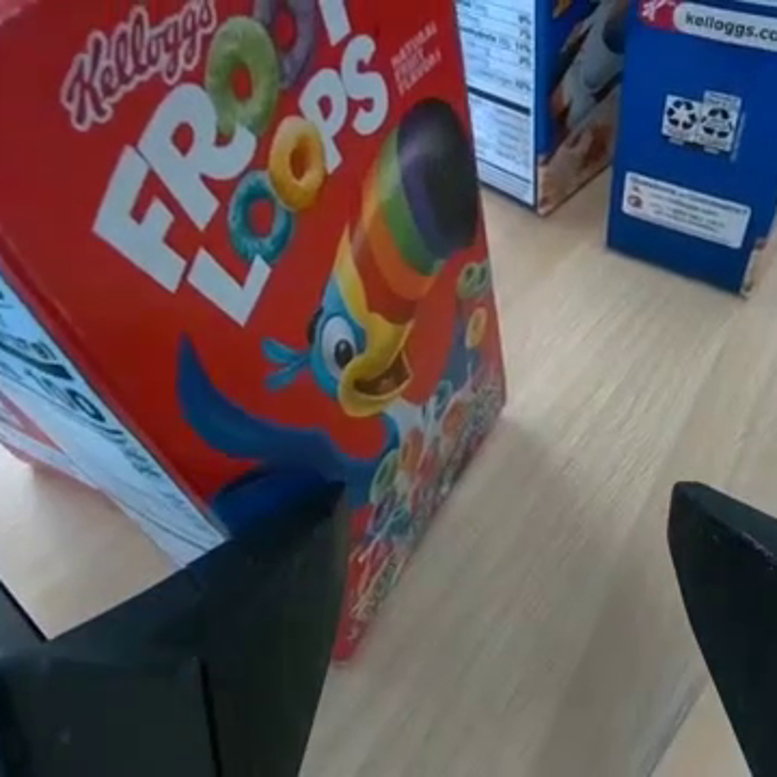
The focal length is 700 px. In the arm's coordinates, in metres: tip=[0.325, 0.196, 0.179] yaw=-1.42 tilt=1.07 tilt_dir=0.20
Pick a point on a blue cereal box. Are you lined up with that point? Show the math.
Blue cereal box: pixel (544, 44)
Where the gripper would land if lowered vertically: (526, 620)
Error right in the image ≈ 0.014 m
Error up in the image ≈ 0.120 m
Image right, in the arm's axes = (cos(yaw), sin(yaw)) = (cos(-1.42), sin(-1.42)) = (0.150, -0.989)
Image up, in the arm's axes = (-sin(yaw), cos(yaw)) = (0.989, 0.150)
Move = error right × image right + error up × image up = 0.014 × (0.150, -0.989) + 0.120 × (0.989, 0.150) = (0.121, 0.004) m
Goal = tip + move = (0.325, 0.196) + (0.121, 0.004) = (0.446, 0.200) m
Distance to move = √(0.121² + 0.004²) = 0.121 m
Lined up (within 0.02 m)? 0.121 ≥ 0.02, so no
